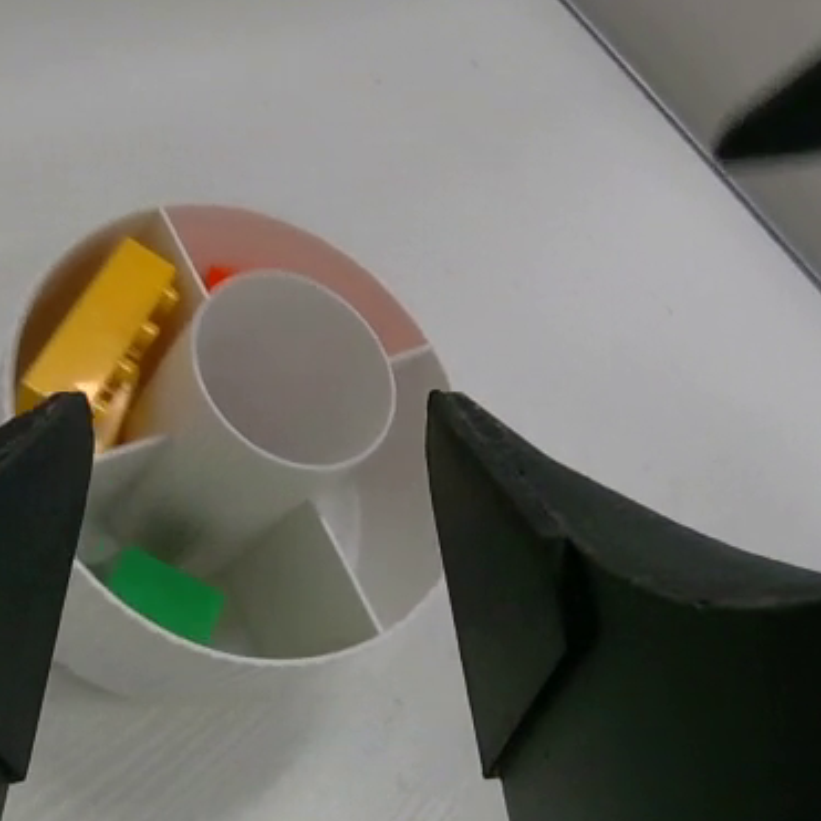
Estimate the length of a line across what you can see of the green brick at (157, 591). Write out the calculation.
Real size ≈ 3.2 cm
Edges: (112, 568), (216, 622)
Size in the image = √((216 - 112)² + (622 - 568)²) = 117 px
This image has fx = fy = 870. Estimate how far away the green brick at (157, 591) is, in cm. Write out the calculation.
Depth = focal length × real size / size in the image = 870 × 3.2 / 117 = 23.8 cm
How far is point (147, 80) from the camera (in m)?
0.447
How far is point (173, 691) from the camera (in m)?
0.252
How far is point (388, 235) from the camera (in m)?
0.466
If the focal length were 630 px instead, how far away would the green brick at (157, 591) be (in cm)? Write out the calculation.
Depth = focal length × real size / size in the image = 630 × 3.2 / 117 = 17.2 cm
